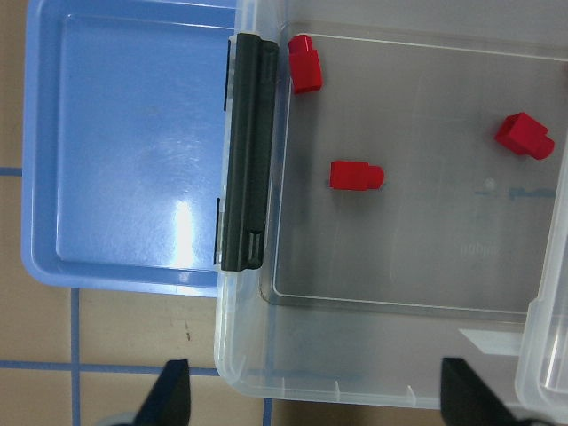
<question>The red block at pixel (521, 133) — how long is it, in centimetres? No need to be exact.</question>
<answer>6 centimetres or so.</answer>
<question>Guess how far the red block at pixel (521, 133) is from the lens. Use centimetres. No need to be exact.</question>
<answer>I'd say 46 centimetres.</answer>
